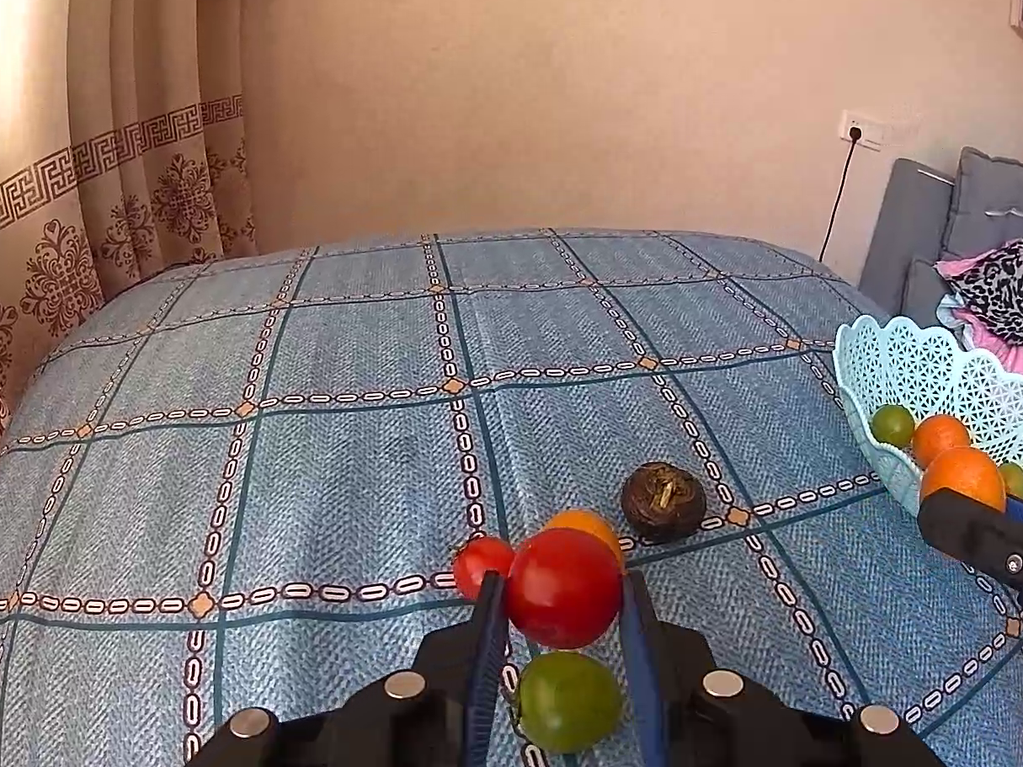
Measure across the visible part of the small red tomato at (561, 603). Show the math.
Actual span ≈ 2.8 cm
Edge pixels: (552, 647), (577, 530)
Apparent span = sqrt((577 - 552)^2 + (647 - 530)^2) = 120 px
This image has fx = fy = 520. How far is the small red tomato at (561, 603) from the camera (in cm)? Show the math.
Depth = focal length * actual span / apparent span = 520 * 2.8 / 120 = 12.1 cm
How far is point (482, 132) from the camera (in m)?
0.94
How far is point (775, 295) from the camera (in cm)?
42.3
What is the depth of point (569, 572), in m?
0.11
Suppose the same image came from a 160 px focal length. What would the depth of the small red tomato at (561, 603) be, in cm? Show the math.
Depth = focal length * actual span / apparent span = 160 * 2.8 / 120 = 3.7 cm
